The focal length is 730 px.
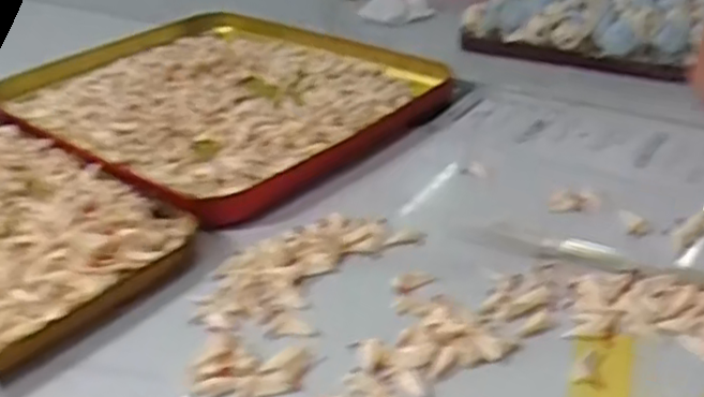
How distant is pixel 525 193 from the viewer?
34.6 centimetres

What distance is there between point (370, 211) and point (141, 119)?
0.158 metres

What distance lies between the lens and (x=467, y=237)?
317 mm

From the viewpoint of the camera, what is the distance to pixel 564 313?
27.0 centimetres

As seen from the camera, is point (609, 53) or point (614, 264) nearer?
point (614, 264)

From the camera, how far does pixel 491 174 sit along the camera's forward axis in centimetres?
37.1

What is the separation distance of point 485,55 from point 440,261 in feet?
0.770

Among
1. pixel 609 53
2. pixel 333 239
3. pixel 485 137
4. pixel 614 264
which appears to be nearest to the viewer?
pixel 614 264

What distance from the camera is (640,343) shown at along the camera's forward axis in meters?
0.253

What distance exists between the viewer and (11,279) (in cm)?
30.0

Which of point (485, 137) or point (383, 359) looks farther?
point (485, 137)

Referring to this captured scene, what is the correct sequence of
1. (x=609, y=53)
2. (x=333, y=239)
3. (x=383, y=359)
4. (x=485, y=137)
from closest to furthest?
(x=383, y=359) < (x=333, y=239) < (x=485, y=137) < (x=609, y=53)

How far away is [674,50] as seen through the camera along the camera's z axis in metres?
0.449

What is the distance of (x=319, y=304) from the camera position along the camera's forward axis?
11.31 inches

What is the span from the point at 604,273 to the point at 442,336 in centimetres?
7.5

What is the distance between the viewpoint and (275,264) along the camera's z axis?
12.02 inches

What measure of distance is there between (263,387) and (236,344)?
0.072ft

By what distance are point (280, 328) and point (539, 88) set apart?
258 millimetres

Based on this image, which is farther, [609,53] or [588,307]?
[609,53]

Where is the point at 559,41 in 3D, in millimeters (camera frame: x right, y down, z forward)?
(136, -102, 466)

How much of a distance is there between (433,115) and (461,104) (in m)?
0.021

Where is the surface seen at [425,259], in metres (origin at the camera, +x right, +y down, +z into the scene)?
(0.032, 0.026, 0.309)

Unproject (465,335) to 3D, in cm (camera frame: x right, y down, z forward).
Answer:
(4.0, 4.8, 25.7)
